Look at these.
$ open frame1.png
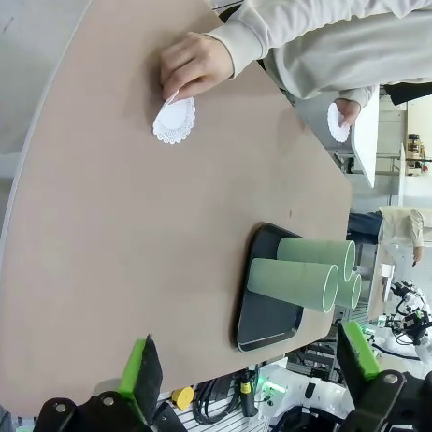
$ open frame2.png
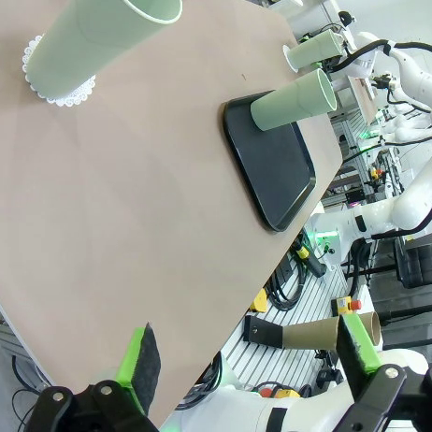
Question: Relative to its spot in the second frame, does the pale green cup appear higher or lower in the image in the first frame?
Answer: lower

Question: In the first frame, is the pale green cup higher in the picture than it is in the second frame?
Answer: no

